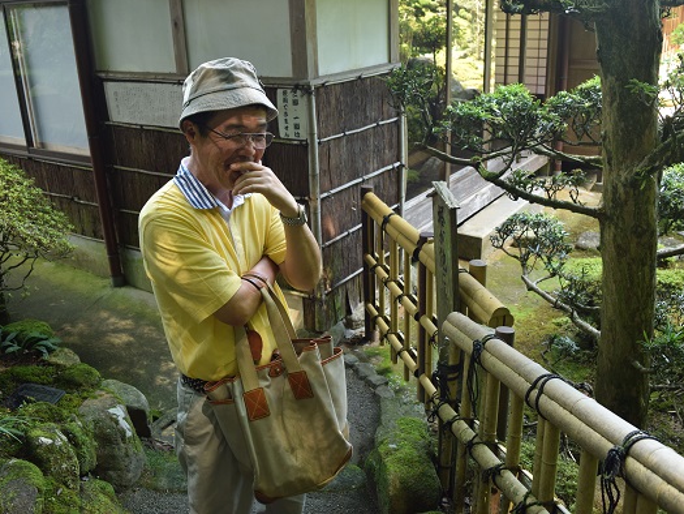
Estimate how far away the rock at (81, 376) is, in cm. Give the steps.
Endpoints: (56, 382), (99, 373)
Physical size ≈ 36.3 cm
Size in pixels = sqrt((99 - 56)^2 + (382 - 373)^2) = 44 px
Focal length ≈ 660 px
Distance = focal length * physical size / size in pixels = 660 * 36.3 / 44 = 544.5 cm
